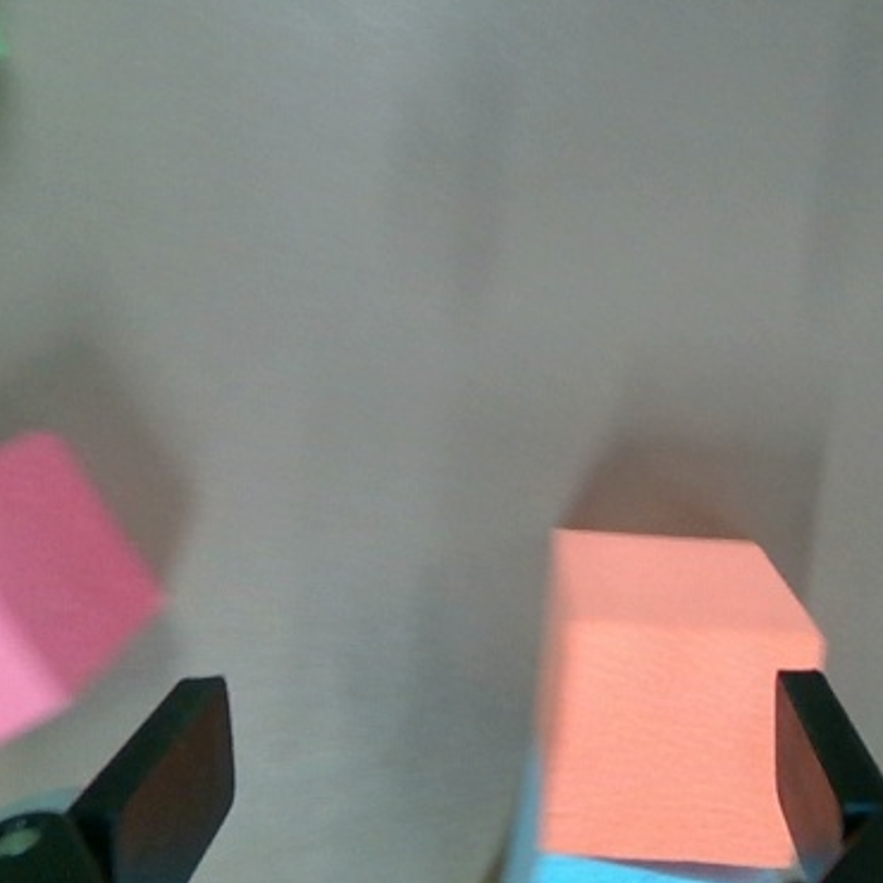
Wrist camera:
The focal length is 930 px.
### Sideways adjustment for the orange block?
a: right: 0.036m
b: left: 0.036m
a

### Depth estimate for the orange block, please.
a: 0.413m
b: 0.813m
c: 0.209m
c

